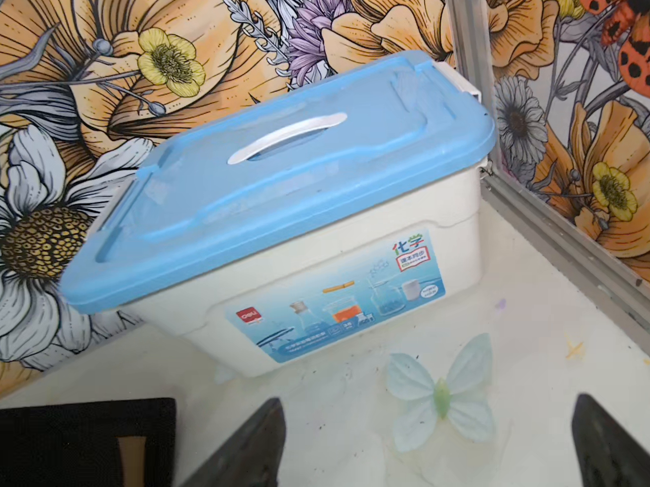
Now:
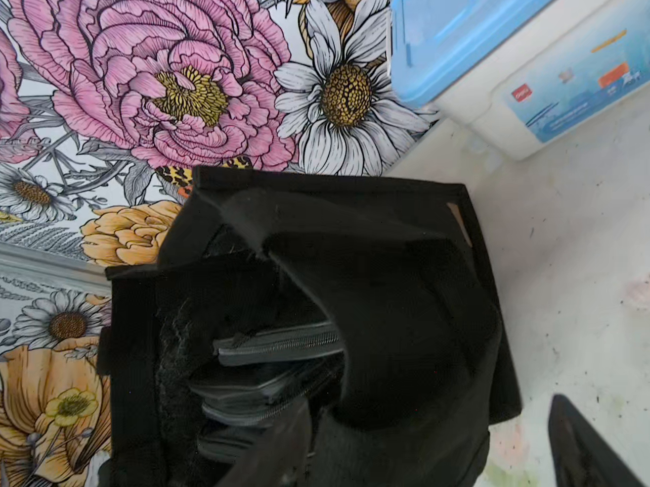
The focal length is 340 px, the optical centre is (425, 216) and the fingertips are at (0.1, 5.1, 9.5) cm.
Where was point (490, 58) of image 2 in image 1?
[198, 281]
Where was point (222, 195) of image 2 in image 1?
out of view
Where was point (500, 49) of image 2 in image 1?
[209, 275]
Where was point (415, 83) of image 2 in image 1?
[93, 284]
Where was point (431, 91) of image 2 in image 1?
[114, 298]
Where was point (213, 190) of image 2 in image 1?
out of view
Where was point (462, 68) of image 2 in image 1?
[160, 284]
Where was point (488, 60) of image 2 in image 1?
[195, 282]
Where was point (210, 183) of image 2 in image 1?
out of view
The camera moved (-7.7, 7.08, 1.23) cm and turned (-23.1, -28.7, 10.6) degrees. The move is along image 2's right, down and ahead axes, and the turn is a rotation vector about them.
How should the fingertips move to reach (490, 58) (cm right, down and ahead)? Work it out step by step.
In image 1: (198, 281)
Lens distortion: small, but non-square pixels can throw off triangulation
Depth by eye ≈ 28.4 cm
Right of the camera ≈ 5.5 cm
Down from the camera ≈ -12.4 cm
From the fingertips = (right, down, depth) - fingertips = (5.5, -12.4, 28.4) - (0.1, 5.1, 9.5) = (5.4, -17.5, 18.9) cm
Between the fingers? no
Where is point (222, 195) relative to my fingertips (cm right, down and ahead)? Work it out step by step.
In image 1: out of view, so can't triangulate
Depth by eye ≈ 19.7 cm
Right of the camera = (x - centre x) * depth / focal length = (222 - 425) * 19.7 / 340 = -11.8 cm
Down from the camera = (y - centre y) * depth / focal length = (195 - 216) * 19.7 / 340 = -1.2 cm
From the fingertips = (right, down, depth) - fingertips = (-11.8, -1.2, 19.7) - (0.1, 5.1, 9.5) = (-11.9, -6.3, 10.2) cm
Between the fingers? no
